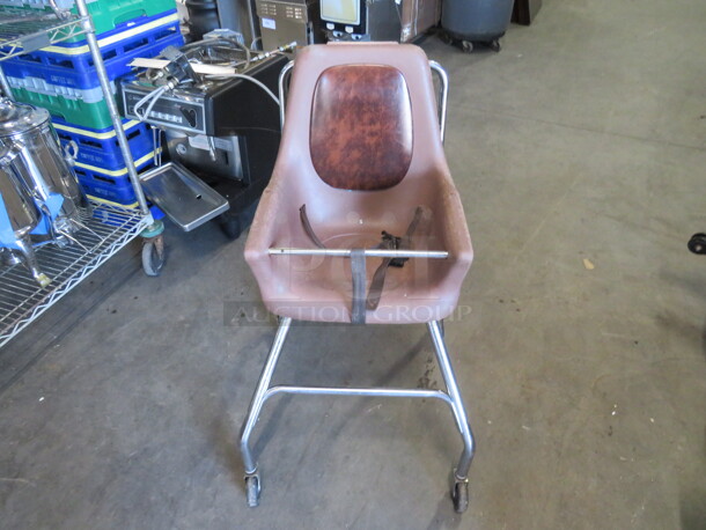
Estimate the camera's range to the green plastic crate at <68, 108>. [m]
Looks like 2.73 m.
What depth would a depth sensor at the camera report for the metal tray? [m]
It's roughly 2.96 m from the lens.
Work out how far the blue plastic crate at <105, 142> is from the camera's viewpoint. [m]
Close to 2.77 m.
